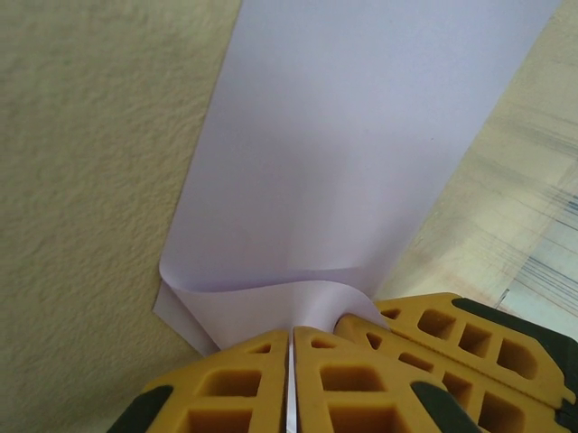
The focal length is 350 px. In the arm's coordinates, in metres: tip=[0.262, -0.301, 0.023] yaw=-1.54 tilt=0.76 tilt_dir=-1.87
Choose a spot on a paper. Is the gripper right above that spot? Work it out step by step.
Paper: pixel (348, 108)
Where the gripper would land: (275, 329)
Offset right in the image: about 0.022 m
Offset up in the image: about 0.056 m
Image right, in the arm's axes = (cos(yaw), sin(yaw)) = (cos(-1.54), sin(-1.54)) = (0.031, -1.000)
Image up, in the arm's axes = (-sin(yaw), cos(yaw)) = (1.000, 0.031)
Move = offset right * image right + offset up * image up = 0.022 * (0.031, -1.000) + 0.056 * (1.000, 0.031) = (0.057, -0.020) m
Goal = tip + move = (0.262, -0.301) + (0.057, -0.020) = (0.319, -0.321) m
Distance to move = sqrt(0.057^2 + (-0.020)^2) = 0.060 m
Lined up (within 0.02 m)? 0.060 >= 0.02, so no
